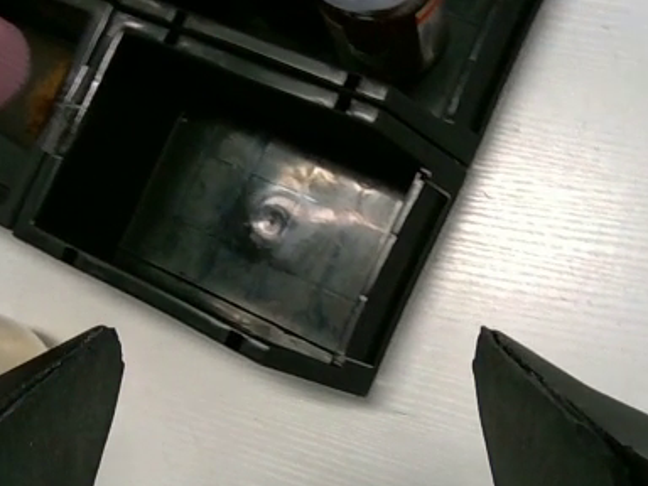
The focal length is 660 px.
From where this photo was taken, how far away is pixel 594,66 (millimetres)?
341

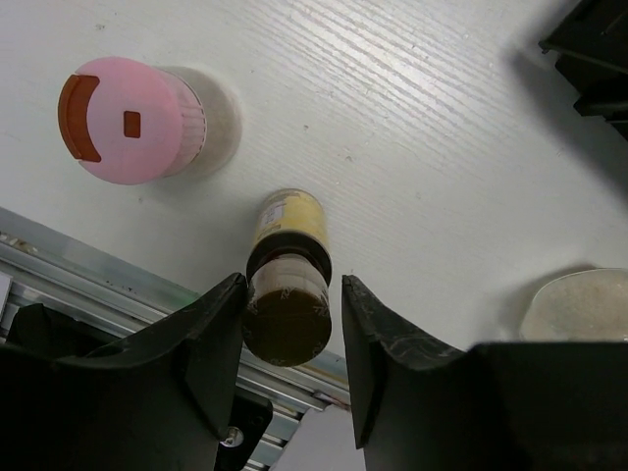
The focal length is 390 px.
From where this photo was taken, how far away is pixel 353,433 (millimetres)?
310

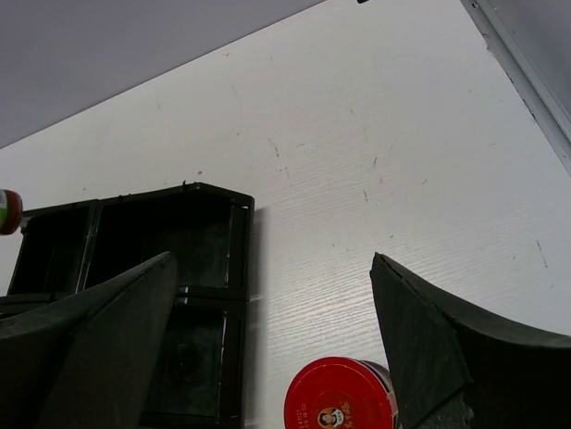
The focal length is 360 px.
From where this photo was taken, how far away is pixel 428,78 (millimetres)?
433

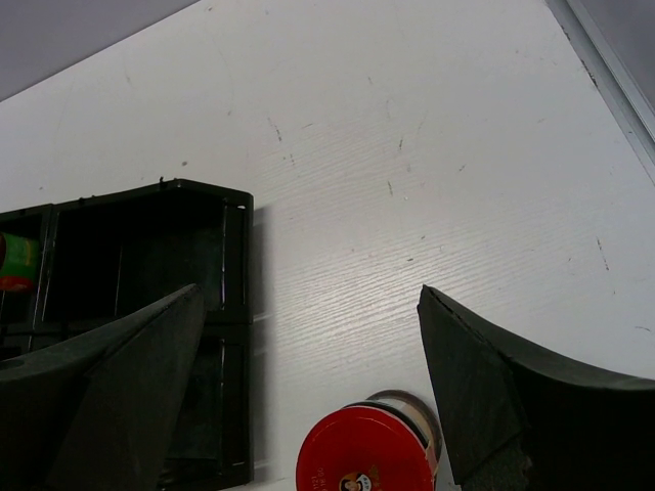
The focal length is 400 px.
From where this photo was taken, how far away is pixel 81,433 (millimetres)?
76

